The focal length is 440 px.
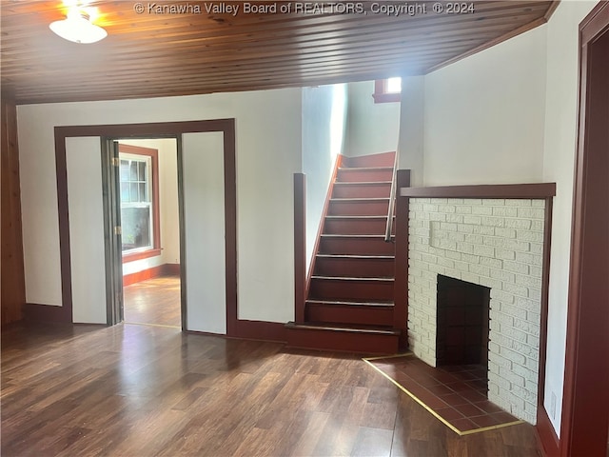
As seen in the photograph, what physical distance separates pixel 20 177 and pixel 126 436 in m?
3.45

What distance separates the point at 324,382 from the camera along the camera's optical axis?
10.5 ft

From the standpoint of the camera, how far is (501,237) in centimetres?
281

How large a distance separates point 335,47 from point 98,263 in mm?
3289

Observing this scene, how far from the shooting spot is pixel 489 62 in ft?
9.52

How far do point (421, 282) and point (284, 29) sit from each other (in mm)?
2216

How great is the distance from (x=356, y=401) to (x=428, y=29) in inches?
95.1

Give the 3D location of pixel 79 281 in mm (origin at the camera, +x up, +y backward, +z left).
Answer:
(-562, -4645, 2396)

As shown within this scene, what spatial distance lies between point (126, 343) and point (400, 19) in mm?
3539

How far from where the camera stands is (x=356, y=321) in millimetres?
3977

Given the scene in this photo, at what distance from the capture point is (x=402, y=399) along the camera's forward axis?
2926mm

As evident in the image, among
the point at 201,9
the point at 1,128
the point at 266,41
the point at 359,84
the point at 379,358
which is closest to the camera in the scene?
the point at 201,9

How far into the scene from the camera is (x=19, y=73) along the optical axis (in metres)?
3.65

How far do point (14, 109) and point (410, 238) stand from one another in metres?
4.28

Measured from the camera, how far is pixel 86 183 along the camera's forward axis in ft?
15.0

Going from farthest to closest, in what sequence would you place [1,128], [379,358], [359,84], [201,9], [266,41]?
[359,84], [1,128], [379,358], [266,41], [201,9]

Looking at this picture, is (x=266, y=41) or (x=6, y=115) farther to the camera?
(x=6, y=115)

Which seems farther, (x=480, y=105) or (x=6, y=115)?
(x=6, y=115)

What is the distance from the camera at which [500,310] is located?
2850mm

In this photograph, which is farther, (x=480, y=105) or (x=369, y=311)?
(x=369, y=311)

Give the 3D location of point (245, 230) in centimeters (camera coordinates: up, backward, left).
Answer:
(-2, -414, 56)

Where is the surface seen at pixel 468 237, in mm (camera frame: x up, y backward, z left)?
(-64, -3096, -1165)

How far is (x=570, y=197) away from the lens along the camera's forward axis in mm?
2072
